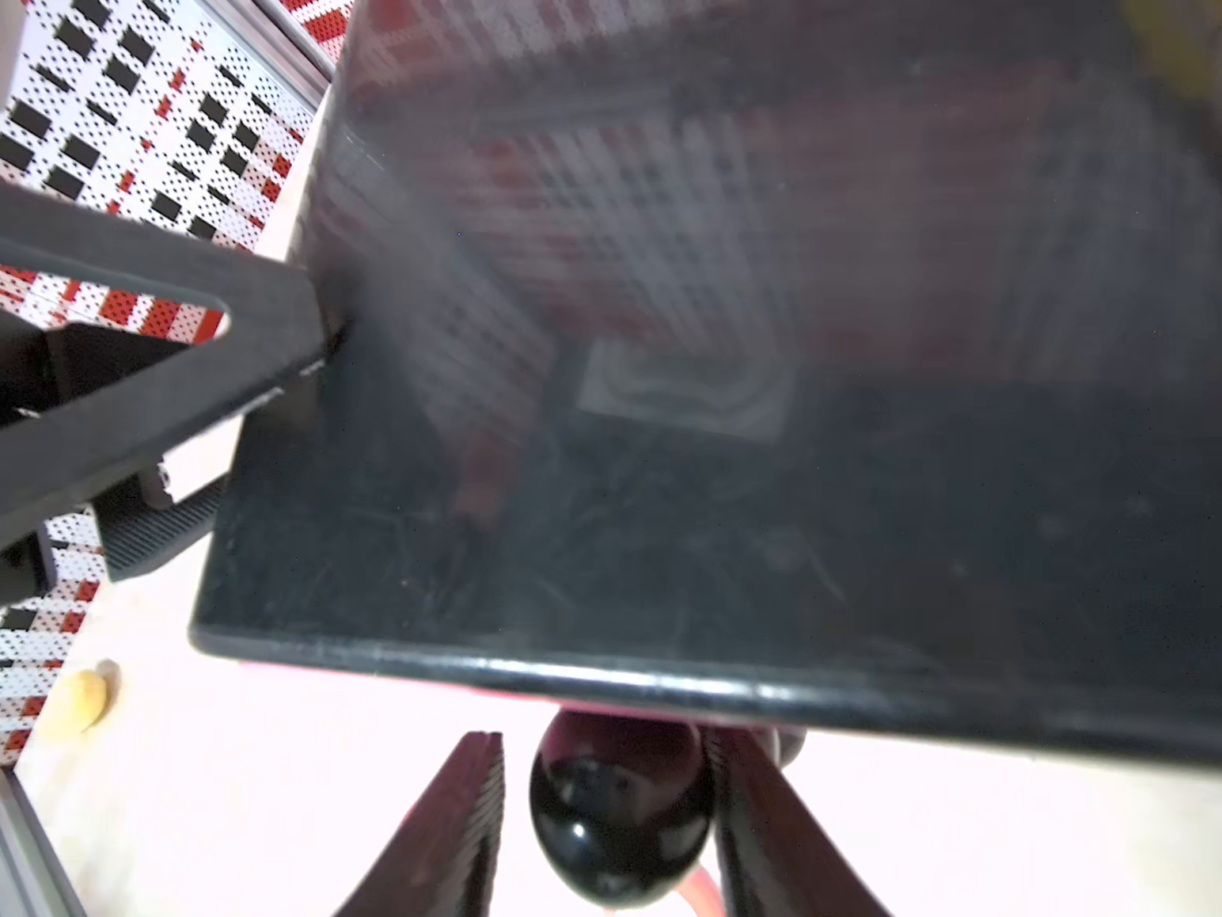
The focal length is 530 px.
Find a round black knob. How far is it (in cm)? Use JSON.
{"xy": [622, 786], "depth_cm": 7.5}
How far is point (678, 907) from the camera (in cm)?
21.2
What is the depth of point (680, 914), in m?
0.21
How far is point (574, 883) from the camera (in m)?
0.07
